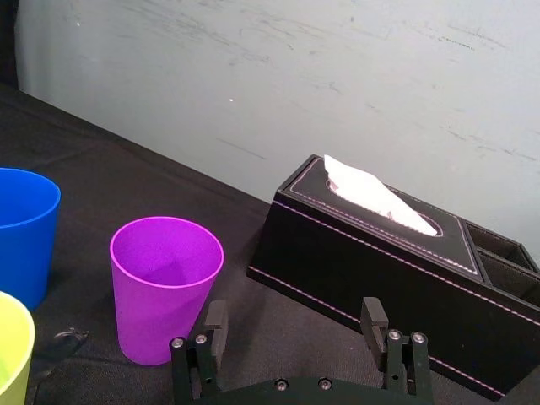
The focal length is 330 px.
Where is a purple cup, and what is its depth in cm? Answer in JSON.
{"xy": [167, 287], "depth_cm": 16.7}
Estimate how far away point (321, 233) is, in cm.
27.0
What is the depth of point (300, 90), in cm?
62.5
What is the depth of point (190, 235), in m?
0.222
